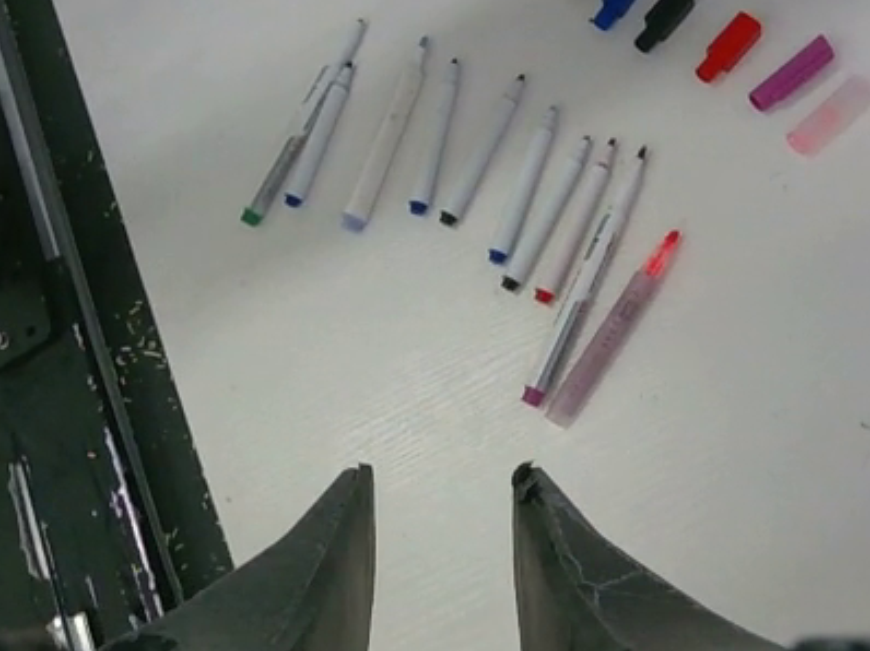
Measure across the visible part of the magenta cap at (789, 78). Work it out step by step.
Real size: about 4.2 cm
Edges: (754, 108), (830, 45)
Size in the image = sqrt((830 - 754)^2 + (108 - 45)^2) = 99 px
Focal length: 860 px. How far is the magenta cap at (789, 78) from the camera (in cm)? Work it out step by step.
Depth = focal length * real size / size in the image = 860 * 4.2 / 99 = 36.5 cm
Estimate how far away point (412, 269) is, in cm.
43.9
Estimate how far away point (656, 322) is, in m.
0.40
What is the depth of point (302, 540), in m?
0.10
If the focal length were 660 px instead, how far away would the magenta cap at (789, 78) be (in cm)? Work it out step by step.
Depth = focal length * real size / size in the image = 660 * 4.2 / 99 = 28.0 cm
